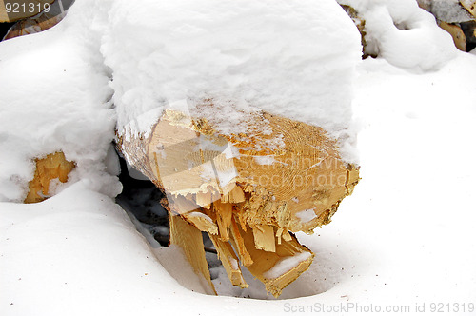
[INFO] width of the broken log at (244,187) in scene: 0.420 metres
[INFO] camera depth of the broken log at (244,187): 1.130 metres
